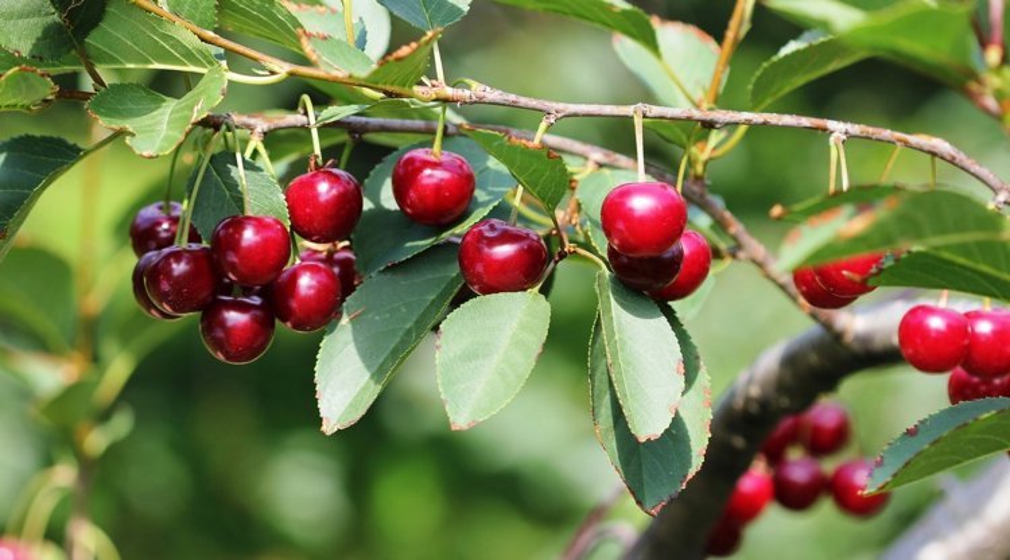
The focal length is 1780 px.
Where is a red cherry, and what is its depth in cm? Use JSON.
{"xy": [643, 218], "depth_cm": 38.8}
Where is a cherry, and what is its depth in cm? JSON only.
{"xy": [501, 257], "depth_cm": 39.9}
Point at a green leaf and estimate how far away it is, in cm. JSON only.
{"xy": [381, 333], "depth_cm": 40.7}
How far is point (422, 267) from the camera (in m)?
0.42
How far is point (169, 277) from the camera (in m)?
0.41
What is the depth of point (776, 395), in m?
0.54
